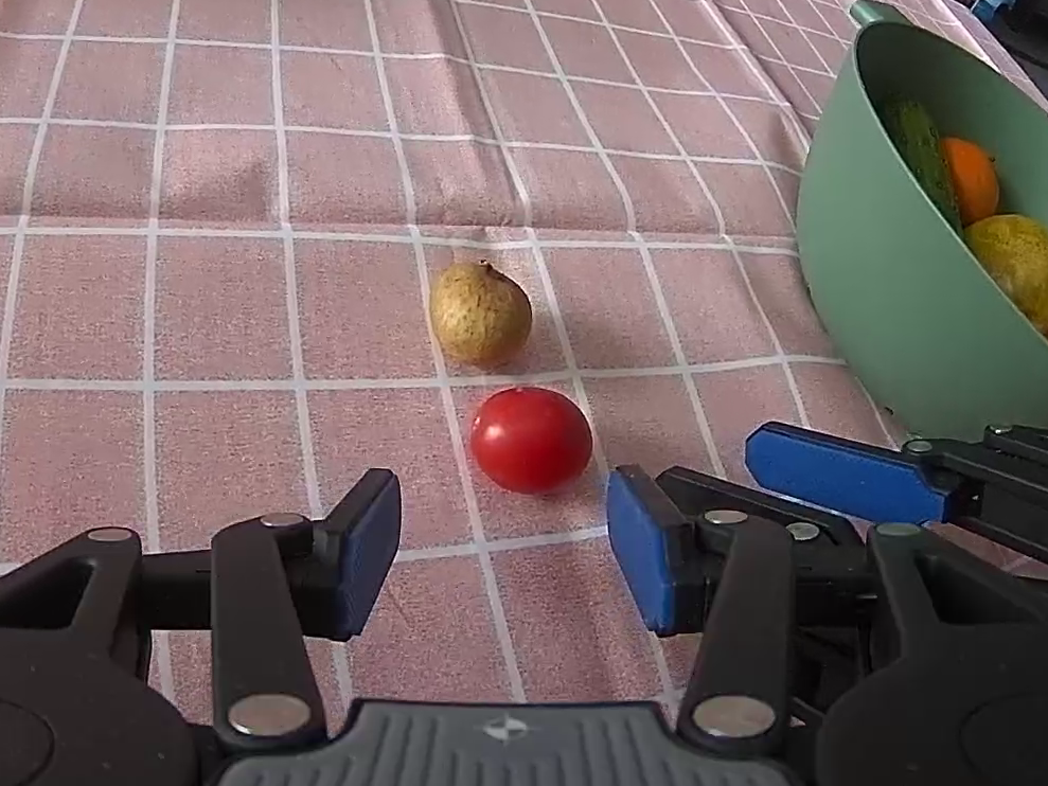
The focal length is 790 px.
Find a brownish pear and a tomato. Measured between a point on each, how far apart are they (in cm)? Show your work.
Brownish pear: pixel (480, 314), depth ≈ 19.8 cm
Tomato: pixel (531, 438), depth ≈ 18.2 cm
Offset in the image plane ≈ 3.1 cm
Depth offset = 19.8 - 18.2 = 1.6 cm
Straight-line distance = √(offset in the image plane² + depth offset²) = √(3.1² + 1.6²) = 3.5 cm
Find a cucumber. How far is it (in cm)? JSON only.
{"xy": [919, 147], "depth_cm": 28.1}
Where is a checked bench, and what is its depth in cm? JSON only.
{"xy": [75, 119], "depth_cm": 21.5}
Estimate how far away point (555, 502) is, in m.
0.195
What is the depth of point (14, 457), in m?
0.154
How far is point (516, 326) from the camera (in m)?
0.203
